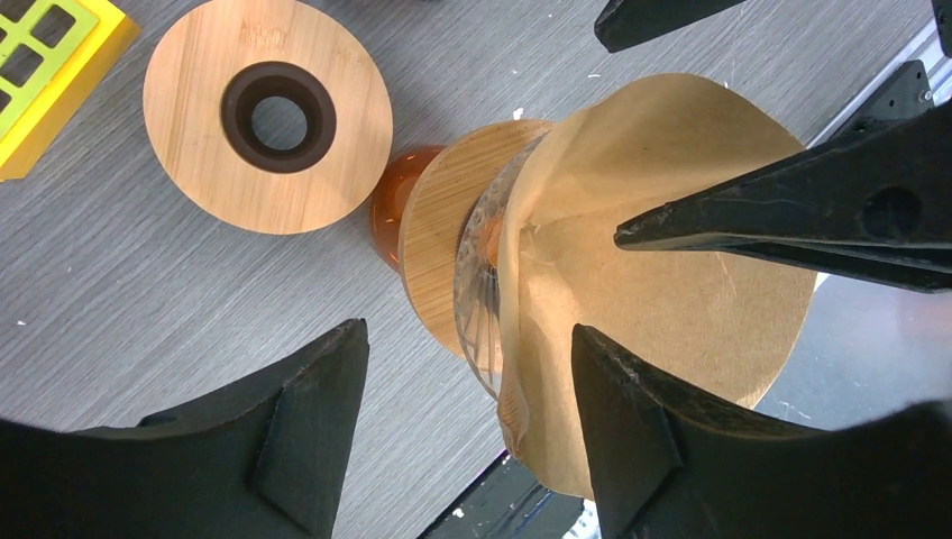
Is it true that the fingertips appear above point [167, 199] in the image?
Nope
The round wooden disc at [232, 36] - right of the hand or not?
Nope
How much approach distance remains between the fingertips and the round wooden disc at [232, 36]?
Approximately 0.158 m
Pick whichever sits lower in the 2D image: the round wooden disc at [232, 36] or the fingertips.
The fingertips
